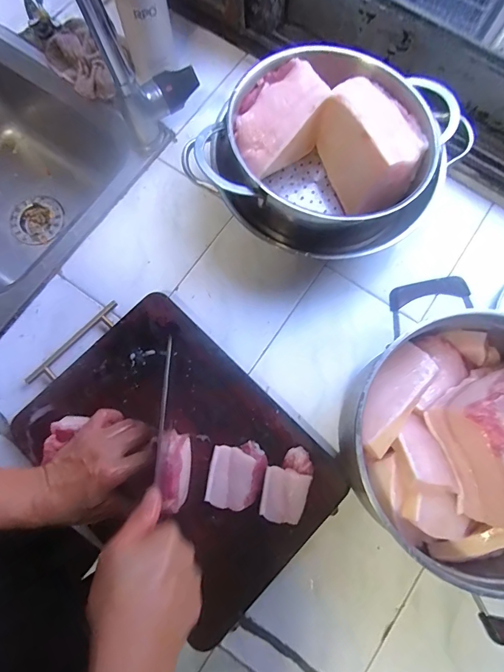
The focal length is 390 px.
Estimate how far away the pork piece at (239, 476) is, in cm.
45.5
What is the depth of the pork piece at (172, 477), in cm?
43.7
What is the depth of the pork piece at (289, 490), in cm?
44.8
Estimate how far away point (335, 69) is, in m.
0.452
